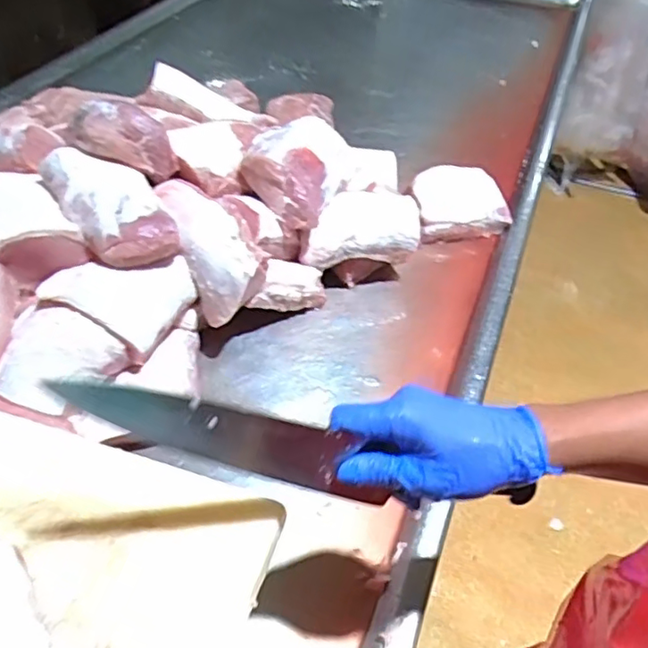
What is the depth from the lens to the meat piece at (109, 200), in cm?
71.9
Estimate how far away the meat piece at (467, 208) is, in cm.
98.3
